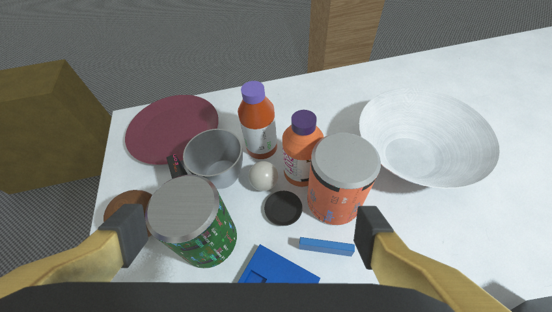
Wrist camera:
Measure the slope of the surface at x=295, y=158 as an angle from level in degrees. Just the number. 90
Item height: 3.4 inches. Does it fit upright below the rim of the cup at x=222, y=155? No
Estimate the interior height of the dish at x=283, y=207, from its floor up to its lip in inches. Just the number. 0.3
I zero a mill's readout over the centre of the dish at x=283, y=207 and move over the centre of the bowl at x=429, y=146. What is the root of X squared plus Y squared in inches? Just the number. 8.3
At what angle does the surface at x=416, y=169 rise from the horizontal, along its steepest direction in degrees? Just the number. 0
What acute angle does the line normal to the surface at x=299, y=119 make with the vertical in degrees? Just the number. 0
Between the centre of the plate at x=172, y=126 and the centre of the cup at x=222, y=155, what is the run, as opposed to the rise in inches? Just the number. 5.2
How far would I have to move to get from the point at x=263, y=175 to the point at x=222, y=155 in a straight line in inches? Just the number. 3.7
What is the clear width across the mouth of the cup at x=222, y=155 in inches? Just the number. 3.0
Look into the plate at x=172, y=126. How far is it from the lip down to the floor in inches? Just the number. 0.4
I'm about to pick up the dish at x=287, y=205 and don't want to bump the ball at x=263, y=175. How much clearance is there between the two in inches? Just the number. 0.3
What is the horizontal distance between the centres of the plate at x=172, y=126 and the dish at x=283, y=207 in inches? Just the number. 9.6
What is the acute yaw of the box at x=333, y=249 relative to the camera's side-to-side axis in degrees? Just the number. 9
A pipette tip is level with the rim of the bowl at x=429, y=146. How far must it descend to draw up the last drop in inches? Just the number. 2.3
